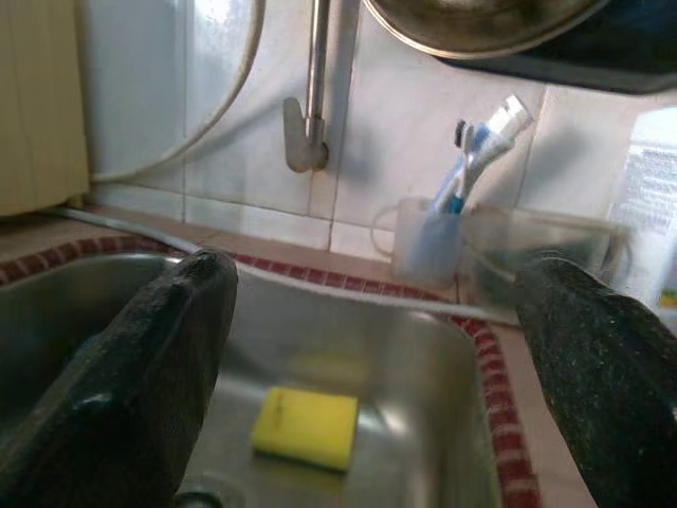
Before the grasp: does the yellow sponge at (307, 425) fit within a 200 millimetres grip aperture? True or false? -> True
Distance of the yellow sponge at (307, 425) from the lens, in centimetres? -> 41.2 centimetres
